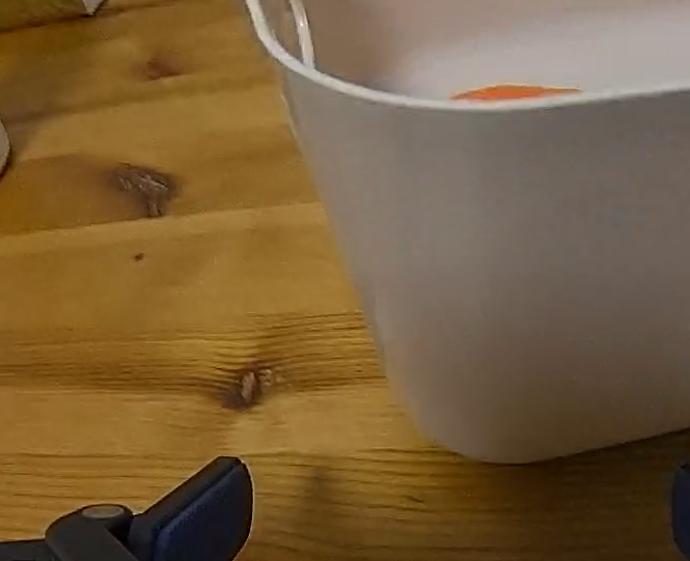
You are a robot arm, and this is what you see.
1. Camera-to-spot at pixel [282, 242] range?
10.1 in
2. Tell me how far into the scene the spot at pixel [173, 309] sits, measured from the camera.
9.6 in
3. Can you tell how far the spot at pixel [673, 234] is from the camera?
4.3 in
